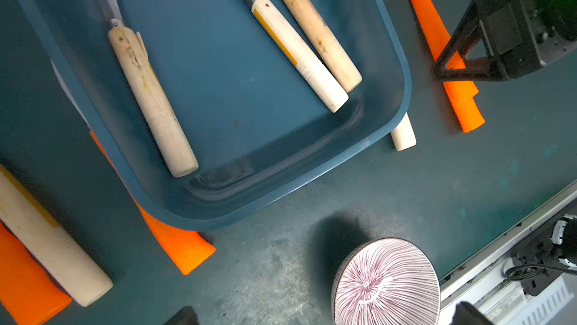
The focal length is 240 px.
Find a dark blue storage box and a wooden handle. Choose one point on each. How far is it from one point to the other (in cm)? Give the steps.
Dark blue storage box: pixel (265, 135), depth ≈ 25.6 cm
Wooden handle: pixel (130, 50), depth ≈ 21.0 cm
Difference in the image plane ≈ 12.2 cm
Depth difference = 25.6 − 21.0 = 4.6 cm
Distance = √(difference in the image plane² + depth difference²) = √(12.2² + 4.6²) = 13.0 cm
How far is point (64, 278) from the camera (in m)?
0.191
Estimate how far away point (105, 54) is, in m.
0.215
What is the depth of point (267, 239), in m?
0.256
